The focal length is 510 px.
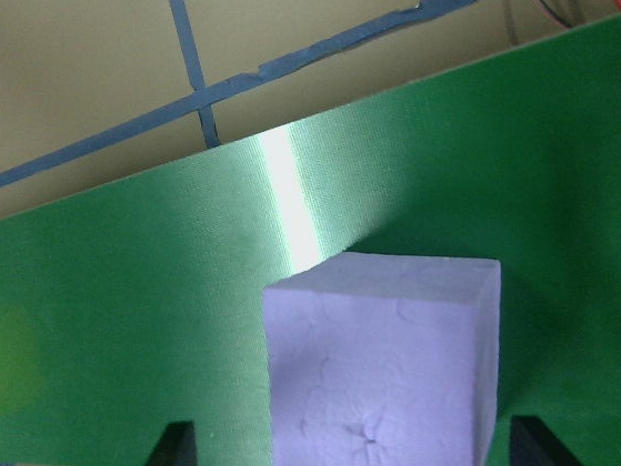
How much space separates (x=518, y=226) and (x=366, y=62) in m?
0.124

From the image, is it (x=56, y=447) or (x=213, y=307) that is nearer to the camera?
(x=213, y=307)

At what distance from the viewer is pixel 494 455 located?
0.597ft

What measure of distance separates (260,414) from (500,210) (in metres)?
0.136

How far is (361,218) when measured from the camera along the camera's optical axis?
0.190 meters

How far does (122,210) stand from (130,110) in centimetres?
10.7

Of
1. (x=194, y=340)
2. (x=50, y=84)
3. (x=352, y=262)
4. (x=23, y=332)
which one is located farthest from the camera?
(x=50, y=84)

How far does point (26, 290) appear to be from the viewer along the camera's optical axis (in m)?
0.289

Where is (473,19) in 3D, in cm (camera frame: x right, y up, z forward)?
(7.1, 9.4, 22.6)

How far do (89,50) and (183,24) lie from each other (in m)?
0.078

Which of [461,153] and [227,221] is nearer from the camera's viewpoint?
[461,153]

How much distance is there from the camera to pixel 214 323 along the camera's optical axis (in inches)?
9.09

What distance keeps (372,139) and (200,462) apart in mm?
177

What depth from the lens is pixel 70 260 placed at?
0.877 ft

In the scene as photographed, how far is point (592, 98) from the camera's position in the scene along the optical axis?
0.151 meters

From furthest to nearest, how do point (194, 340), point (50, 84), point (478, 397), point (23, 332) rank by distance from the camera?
point (50, 84), point (23, 332), point (194, 340), point (478, 397)

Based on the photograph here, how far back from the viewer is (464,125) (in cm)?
16.8

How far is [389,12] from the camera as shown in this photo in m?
0.242

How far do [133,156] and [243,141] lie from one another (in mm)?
151

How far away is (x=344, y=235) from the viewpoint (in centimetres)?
19.4

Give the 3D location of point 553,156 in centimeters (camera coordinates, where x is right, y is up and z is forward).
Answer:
(7.5, 2.3, 15.8)

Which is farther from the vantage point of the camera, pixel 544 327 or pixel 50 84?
pixel 50 84

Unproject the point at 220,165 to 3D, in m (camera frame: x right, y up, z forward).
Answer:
(-0.037, 0.028, 0.214)
